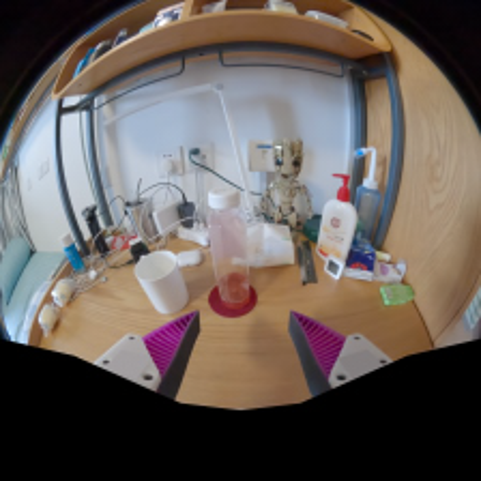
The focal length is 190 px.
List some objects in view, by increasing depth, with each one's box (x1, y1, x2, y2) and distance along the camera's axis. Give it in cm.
1. clear plastic bottle: [208, 189, 249, 309]; 21.9 cm
2. red round coaster: [208, 286, 258, 318]; 31.6 cm
3. white cup: [135, 251, 189, 314]; 32.3 cm
4. white pump bottle: [316, 174, 356, 262]; 34.2 cm
5. blue box: [346, 245, 376, 273]; 35.6 cm
6. white tissue pack: [247, 223, 294, 268]; 37.6 cm
7. robot figurine: [260, 140, 311, 230]; 44.5 cm
8. white power adapter: [152, 202, 180, 236]; 46.6 cm

